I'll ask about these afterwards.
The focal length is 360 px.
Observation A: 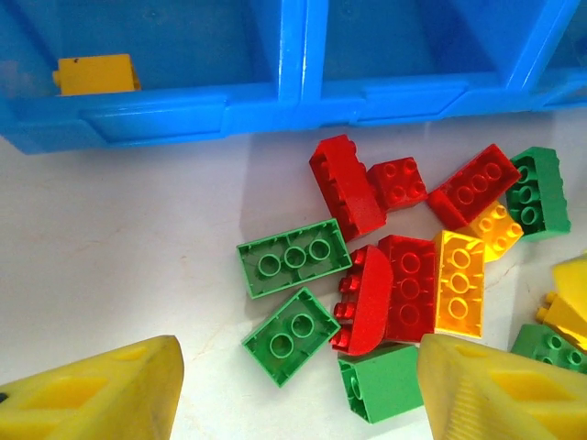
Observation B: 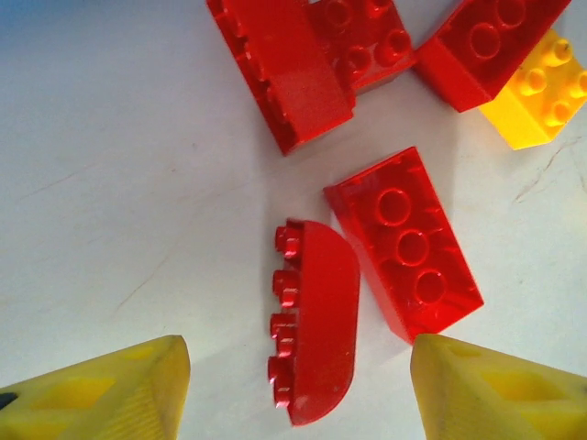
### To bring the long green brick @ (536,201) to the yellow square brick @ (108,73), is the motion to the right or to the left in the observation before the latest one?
left

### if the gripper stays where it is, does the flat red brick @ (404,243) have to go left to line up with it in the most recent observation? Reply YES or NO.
YES

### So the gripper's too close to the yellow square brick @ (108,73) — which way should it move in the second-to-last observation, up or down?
down

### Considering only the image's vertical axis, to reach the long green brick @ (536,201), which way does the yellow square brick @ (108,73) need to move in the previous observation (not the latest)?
down

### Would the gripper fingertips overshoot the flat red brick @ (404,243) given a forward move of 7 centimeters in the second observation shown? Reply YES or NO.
YES

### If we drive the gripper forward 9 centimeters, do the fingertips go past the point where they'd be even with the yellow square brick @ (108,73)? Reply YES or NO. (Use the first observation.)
NO

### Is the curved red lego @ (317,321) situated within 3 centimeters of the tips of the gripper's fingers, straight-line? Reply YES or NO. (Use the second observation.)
YES

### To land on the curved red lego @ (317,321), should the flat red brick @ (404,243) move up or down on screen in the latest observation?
down

